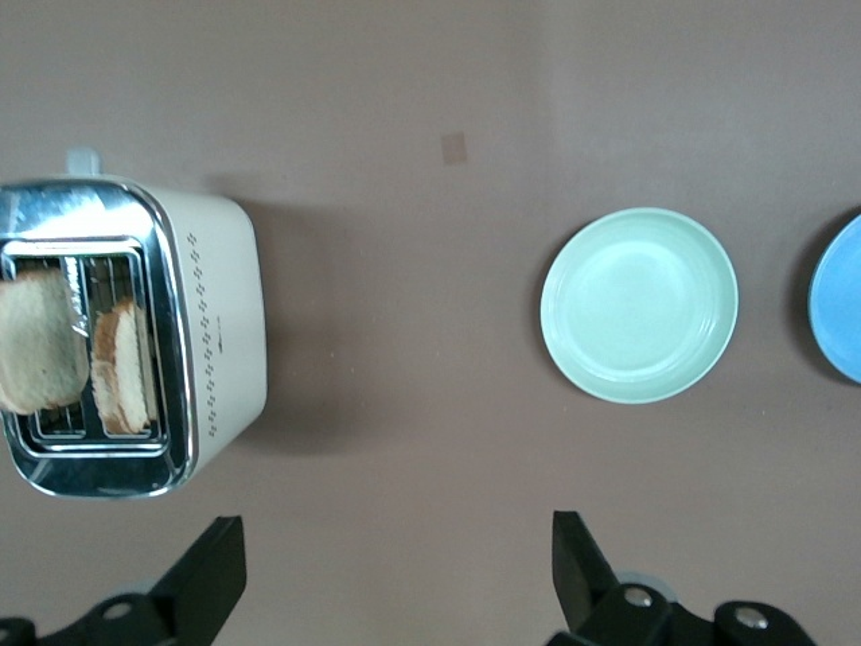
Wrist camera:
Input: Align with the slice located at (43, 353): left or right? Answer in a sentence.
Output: To center on the slice located at (43, 353), the arm must translate left.
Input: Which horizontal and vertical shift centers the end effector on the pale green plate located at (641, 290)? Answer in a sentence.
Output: The lateral and vertical move bringing the gripper in line with the pale green plate is 22.3 cm right and 6.9 cm up.
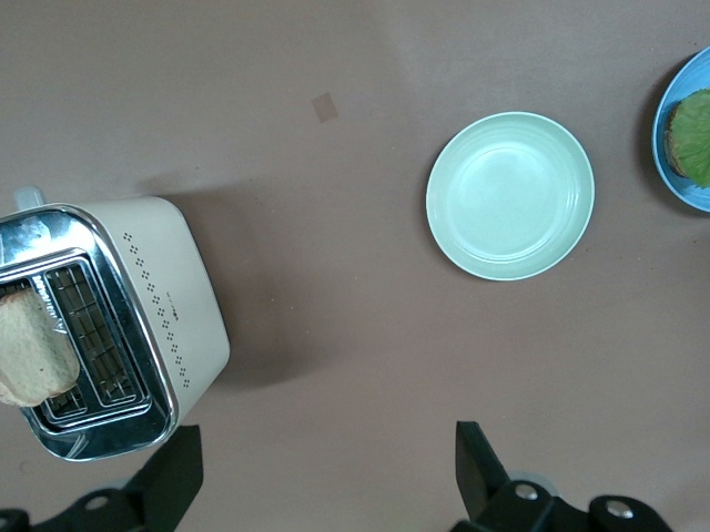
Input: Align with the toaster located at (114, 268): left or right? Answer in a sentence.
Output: To center on the toaster, the arm must translate left.
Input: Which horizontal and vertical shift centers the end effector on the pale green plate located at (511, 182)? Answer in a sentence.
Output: The lateral and vertical move bringing the gripper in line with the pale green plate is 19.6 cm right and 13.8 cm up.
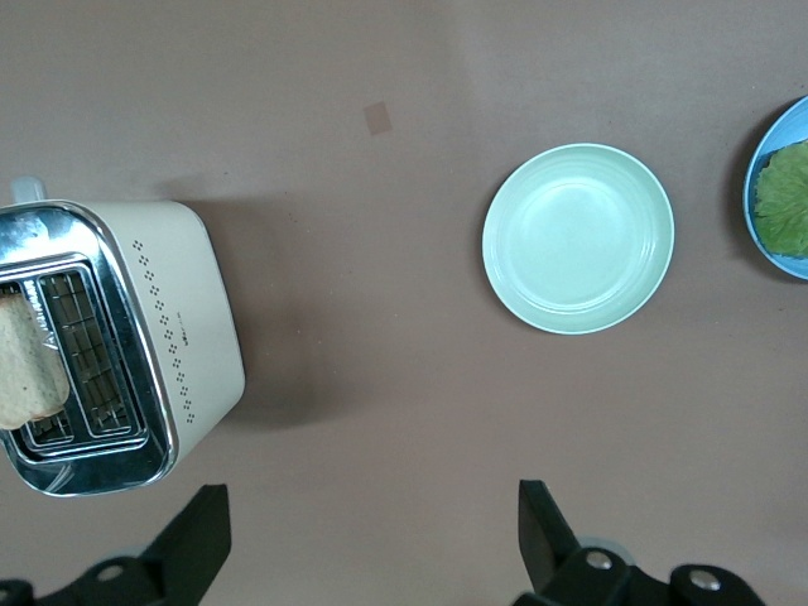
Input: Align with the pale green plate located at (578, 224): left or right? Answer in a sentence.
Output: To center on the pale green plate, the arm must translate right.
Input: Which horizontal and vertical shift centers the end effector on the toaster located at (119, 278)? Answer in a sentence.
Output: The lateral and vertical move bringing the gripper in line with the toaster is 21.5 cm left and 6.7 cm up.
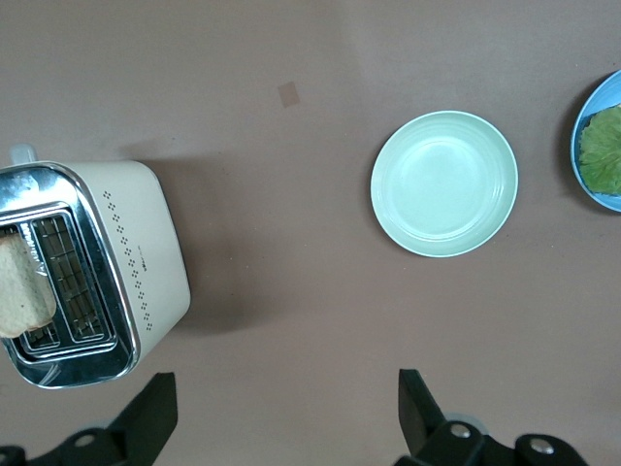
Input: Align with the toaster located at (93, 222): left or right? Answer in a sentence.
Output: To center on the toaster, the arm must translate left.
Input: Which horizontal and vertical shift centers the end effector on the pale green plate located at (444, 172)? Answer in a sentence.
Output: The lateral and vertical move bringing the gripper in line with the pale green plate is 19.3 cm right and 12.0 cm up.
